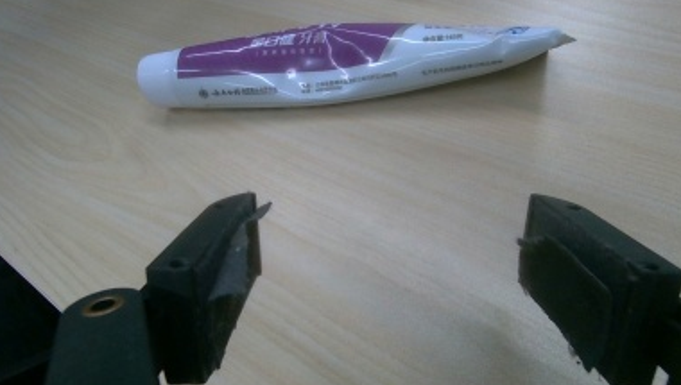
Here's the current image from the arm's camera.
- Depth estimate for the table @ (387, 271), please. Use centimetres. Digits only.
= 14.5
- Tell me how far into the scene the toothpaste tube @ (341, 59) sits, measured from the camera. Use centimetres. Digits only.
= 17.8
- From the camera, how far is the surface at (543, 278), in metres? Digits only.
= 0.085
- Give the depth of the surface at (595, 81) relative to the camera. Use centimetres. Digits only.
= 17.3
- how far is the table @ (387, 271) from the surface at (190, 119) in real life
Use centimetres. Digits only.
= 13.6
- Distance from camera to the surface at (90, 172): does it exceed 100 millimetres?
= yes
